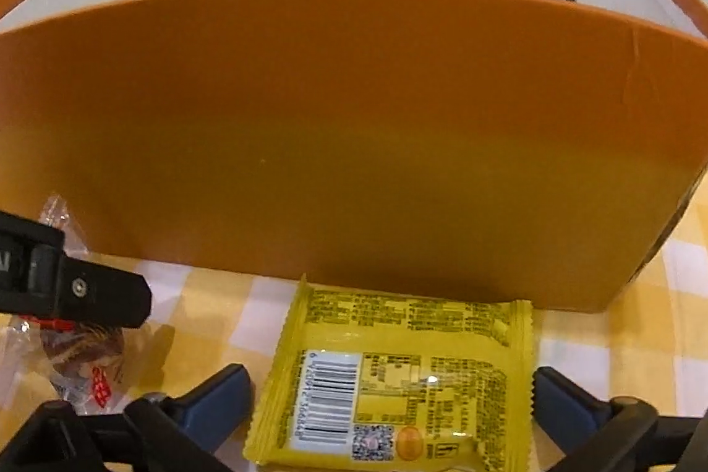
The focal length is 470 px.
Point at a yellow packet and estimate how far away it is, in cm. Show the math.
Pixel: (399, 391)
Edges: (272, 368), (531, 403)
Size in the image = √((531 − 272)² + (403 − 368)²) = 261 px
Actual size ≈ 8.1 cm
Depth = focal length × actual size ÷ size in the image = 470 × 8.1 ÷ 261 = 14.6 cm
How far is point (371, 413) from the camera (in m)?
0.133
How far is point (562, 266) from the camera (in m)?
0.148
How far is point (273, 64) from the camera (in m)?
0.099
